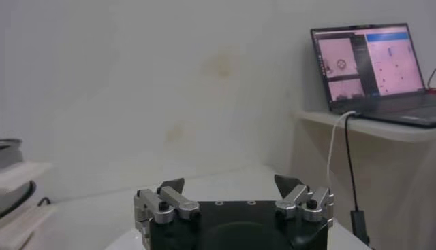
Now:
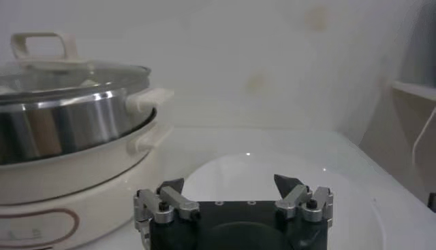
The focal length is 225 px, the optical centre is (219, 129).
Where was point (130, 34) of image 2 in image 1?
[21, 98]
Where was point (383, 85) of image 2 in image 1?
[293, 117]
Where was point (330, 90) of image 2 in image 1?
[249, 127]
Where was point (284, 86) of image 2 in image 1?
[204, 131]
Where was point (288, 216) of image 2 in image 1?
on the gripper
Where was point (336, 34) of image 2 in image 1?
[241, 78]
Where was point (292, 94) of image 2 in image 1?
[214, 137]
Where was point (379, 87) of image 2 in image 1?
[290, 119]
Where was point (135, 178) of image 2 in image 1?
out of view
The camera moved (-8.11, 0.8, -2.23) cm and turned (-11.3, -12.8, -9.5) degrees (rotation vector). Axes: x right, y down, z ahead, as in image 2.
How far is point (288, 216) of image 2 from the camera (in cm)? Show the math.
In image 1: it moves with the camera, so can't triangulate
Estimated depth: about 14.6 cm
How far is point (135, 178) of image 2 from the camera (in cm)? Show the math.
In image 1: out of view, so can't triangulate
Estimated depth: about 34.3 cm
